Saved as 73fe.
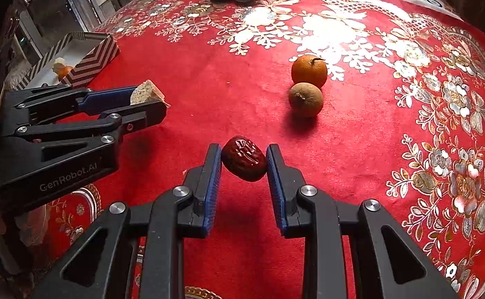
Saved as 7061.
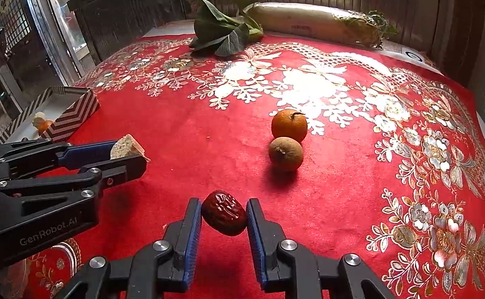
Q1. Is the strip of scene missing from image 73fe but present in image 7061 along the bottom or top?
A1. Top.

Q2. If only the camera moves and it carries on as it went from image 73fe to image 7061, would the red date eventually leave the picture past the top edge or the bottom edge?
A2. The bottom edge.

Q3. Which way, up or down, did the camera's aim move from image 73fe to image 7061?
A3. Up.

